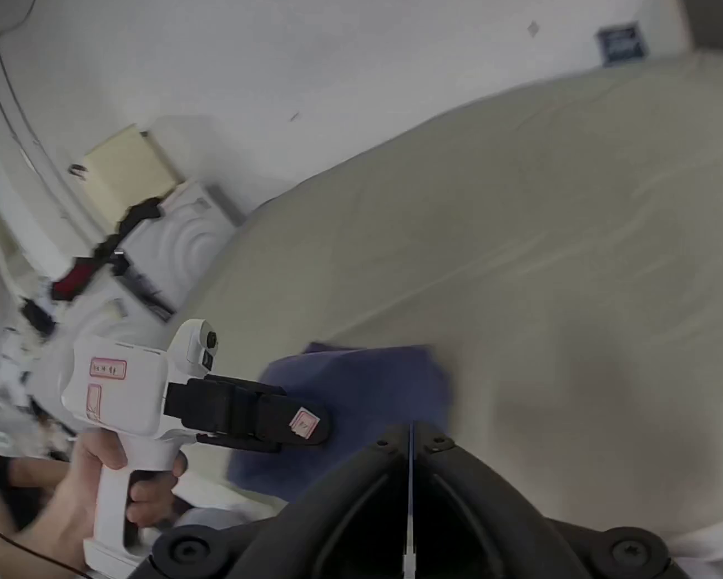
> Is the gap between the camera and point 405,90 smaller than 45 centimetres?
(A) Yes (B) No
B
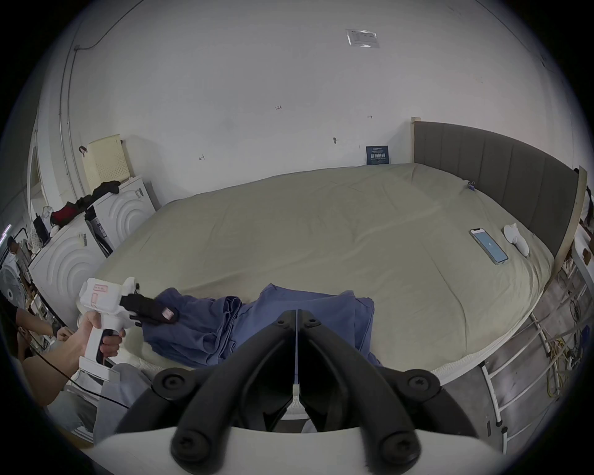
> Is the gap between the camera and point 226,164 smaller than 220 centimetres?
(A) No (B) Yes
B
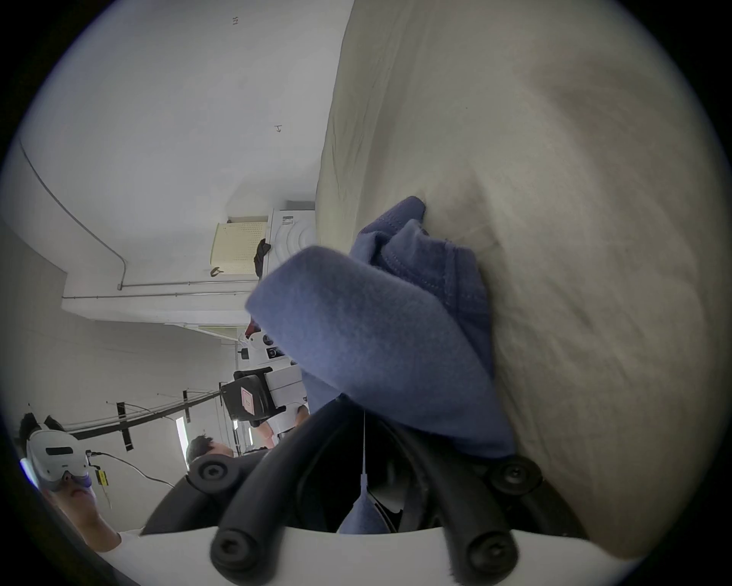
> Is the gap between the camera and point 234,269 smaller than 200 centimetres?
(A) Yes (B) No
A
